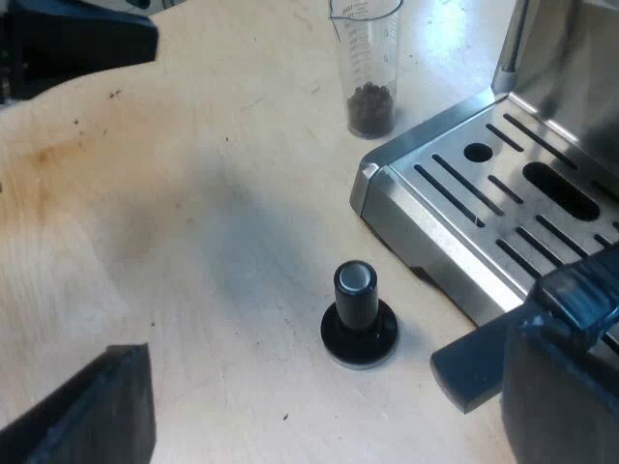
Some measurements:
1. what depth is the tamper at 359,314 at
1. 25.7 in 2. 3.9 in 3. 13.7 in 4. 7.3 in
3.
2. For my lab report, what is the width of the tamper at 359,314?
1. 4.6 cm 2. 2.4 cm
1.
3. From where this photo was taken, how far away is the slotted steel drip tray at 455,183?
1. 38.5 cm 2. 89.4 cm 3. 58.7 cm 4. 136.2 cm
1.
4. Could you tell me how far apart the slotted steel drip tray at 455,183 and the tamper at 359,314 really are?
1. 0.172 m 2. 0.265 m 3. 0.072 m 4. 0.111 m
4.
